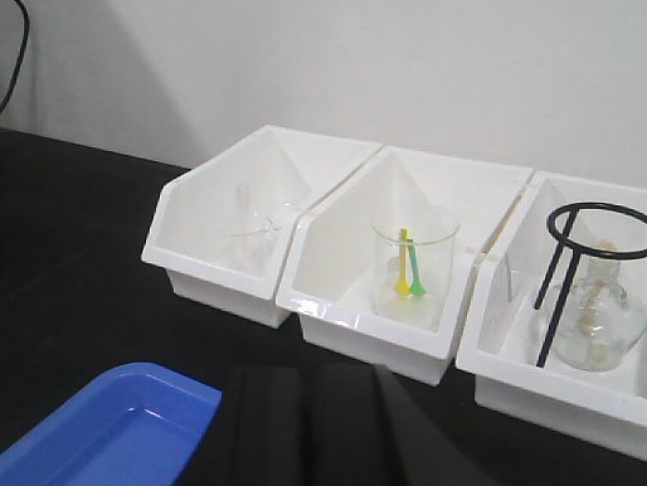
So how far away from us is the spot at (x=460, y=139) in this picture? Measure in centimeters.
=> It's roughly 70.1 cm from the lens.
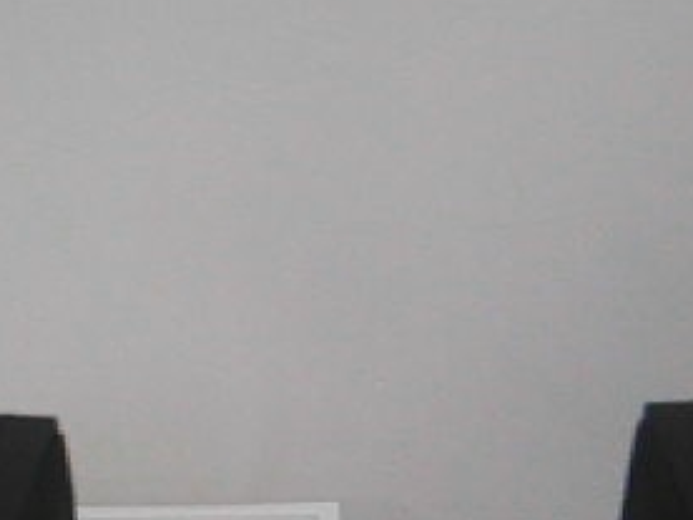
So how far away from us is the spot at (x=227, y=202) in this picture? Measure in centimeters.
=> It's roughly 69.4 cm from the lens.
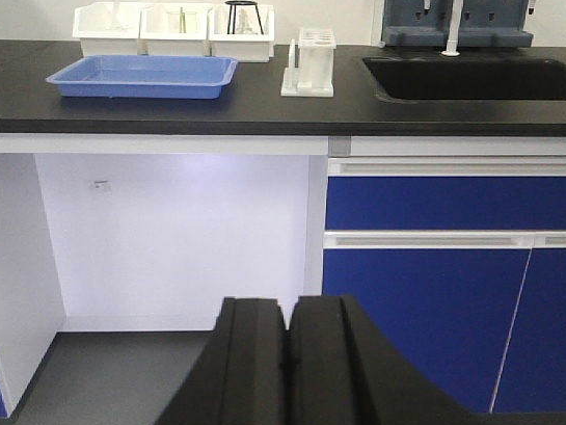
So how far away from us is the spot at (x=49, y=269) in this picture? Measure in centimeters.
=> It's roughly 134.8 cm from the lens.
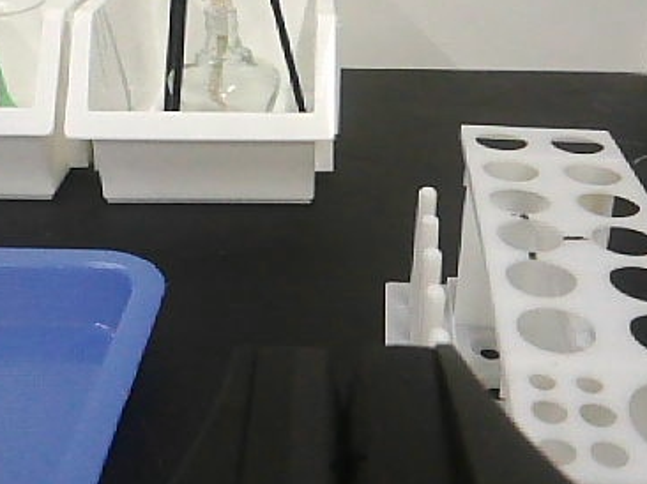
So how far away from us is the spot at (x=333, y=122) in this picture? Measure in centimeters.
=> It's roughly 49.8 cm from the lens.
